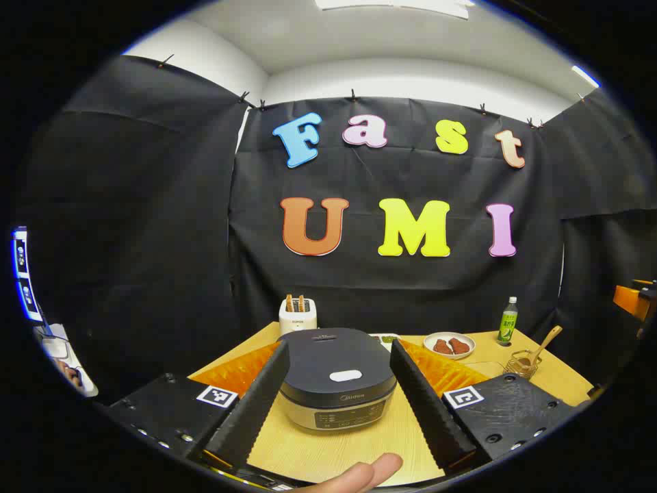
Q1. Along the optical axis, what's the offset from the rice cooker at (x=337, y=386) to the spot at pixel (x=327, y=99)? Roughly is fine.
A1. Roughly 75 centimeters.

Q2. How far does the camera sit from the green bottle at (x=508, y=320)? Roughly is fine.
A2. Roughly 55 centimeters.

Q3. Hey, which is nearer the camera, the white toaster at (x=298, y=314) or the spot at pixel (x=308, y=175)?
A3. The white toaster at (x=298, y=314).

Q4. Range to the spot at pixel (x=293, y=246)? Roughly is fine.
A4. Roughly 102 centimeters.

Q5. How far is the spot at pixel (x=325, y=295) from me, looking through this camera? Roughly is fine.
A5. Roughly 100 centimeters.

